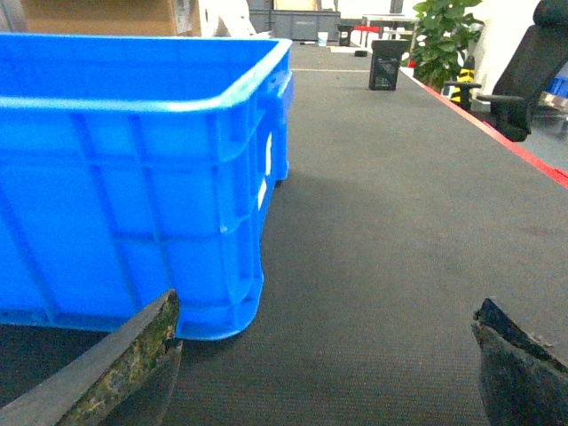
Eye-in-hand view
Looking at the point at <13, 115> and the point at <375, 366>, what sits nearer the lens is the point at <13, 115>.
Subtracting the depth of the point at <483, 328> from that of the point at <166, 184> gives 9.2cm.
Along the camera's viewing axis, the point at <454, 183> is 49.5cm out.
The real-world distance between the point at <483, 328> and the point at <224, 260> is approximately 15.5cm.
